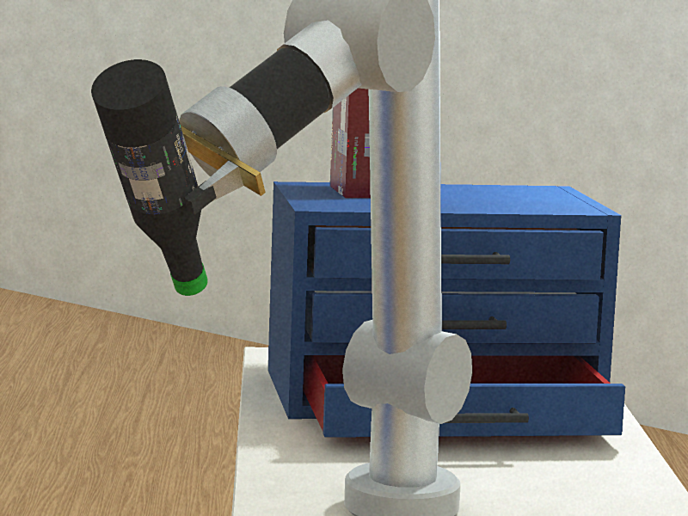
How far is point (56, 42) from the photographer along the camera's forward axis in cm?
586.3

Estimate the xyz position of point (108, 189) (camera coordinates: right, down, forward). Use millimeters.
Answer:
(-767, -223, 5809)

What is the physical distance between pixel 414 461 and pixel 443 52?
128.40 inches

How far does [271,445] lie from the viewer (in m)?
2.078

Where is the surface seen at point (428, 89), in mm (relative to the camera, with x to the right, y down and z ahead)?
(83, -164, 1737)

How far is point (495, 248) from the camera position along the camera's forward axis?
2174 millimetres

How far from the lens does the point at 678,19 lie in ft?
14.941

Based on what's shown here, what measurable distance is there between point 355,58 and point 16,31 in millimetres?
4600

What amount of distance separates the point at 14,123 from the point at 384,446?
4.404 m

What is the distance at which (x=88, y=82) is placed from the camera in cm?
580.1

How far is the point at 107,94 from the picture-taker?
4.581 feet

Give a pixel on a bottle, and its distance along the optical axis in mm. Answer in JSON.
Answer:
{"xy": [152, 163], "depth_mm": 1423}

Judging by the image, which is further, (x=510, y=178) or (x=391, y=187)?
(x=510, y=178)

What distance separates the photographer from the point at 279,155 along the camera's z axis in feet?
17.630

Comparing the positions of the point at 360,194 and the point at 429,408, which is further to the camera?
the point at 360,194

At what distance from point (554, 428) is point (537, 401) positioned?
0.131 feet

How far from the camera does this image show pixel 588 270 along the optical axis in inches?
86.49

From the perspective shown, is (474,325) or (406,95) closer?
(406,95)
